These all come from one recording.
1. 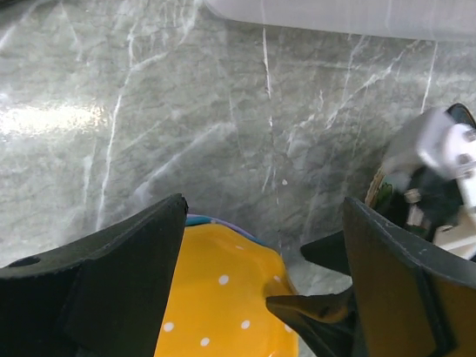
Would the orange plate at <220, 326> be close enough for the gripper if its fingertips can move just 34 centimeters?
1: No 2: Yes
2
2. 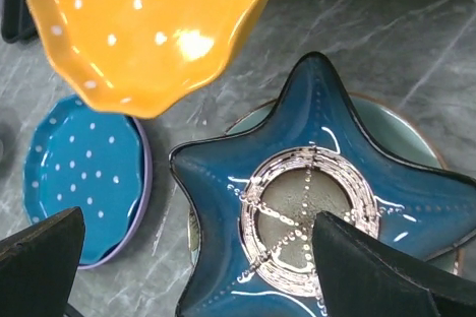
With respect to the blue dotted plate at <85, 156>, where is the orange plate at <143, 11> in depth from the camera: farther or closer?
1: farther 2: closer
2
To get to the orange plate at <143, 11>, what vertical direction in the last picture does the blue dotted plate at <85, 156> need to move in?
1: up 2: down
1
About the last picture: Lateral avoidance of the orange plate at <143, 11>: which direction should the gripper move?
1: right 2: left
1
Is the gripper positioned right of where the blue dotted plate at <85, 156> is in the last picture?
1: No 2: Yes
2
